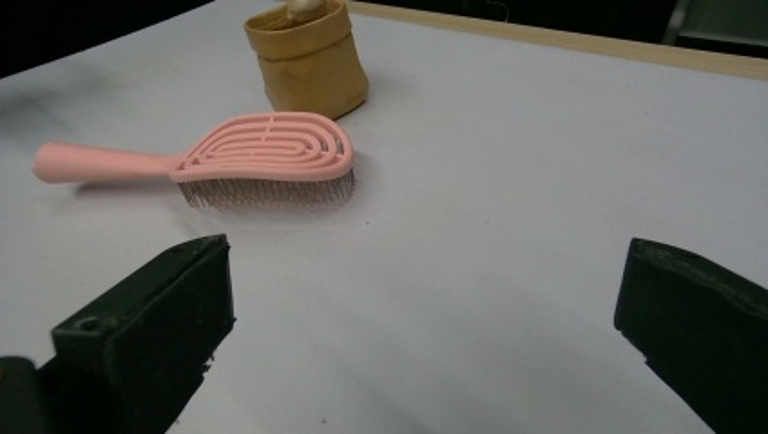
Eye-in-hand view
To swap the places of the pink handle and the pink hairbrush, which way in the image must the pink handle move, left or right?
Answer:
Right
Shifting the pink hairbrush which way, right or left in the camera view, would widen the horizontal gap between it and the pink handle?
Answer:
Right
